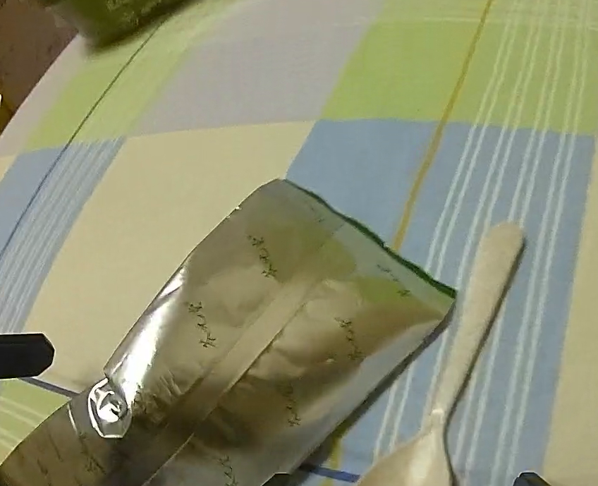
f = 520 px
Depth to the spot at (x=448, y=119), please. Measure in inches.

10.0

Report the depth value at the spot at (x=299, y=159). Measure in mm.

273

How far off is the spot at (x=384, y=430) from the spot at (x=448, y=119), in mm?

156

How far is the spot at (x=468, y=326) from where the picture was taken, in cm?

18.8

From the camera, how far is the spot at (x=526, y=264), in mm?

195

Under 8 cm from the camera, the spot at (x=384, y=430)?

No

